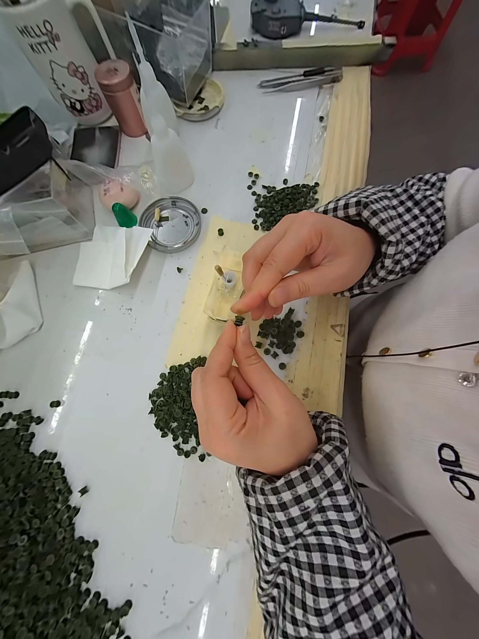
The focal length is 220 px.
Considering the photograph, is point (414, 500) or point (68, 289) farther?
point (68, 289)

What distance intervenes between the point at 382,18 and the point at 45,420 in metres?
2.477

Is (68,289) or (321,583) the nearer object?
(321,583)

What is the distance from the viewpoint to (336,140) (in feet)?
1.035

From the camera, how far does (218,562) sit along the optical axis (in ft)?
0.679

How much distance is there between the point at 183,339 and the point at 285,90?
41.6 centimetres

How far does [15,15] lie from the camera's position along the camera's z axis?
0.232 meters

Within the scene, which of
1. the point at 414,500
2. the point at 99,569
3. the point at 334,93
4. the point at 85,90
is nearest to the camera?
the point at 414,500

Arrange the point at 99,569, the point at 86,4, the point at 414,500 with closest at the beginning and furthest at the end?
1. the point at 414,500
2. the point at 99,569
3. the point at 86,4

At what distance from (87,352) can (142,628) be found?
261 millimetres

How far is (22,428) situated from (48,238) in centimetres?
22.2

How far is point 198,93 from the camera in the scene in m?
0.348

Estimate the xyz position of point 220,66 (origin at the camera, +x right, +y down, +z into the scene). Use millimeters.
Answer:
(-31, -411, 357)

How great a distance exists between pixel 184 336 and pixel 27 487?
0.208 metres

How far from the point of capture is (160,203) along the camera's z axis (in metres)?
0.293

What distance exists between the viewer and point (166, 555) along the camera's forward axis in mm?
208

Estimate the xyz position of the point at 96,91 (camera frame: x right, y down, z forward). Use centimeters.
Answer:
(-19.9, -31.5, 30.4)

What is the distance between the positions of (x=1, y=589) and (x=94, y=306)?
0.264m

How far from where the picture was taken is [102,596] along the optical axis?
20.3 centimetres

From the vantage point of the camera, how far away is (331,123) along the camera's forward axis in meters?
0.322

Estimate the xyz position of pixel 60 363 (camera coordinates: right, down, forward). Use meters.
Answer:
(-0.208, 0.051, 0.256)

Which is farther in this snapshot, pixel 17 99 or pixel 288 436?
pixel 17 99

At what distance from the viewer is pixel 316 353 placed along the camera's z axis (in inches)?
9.83
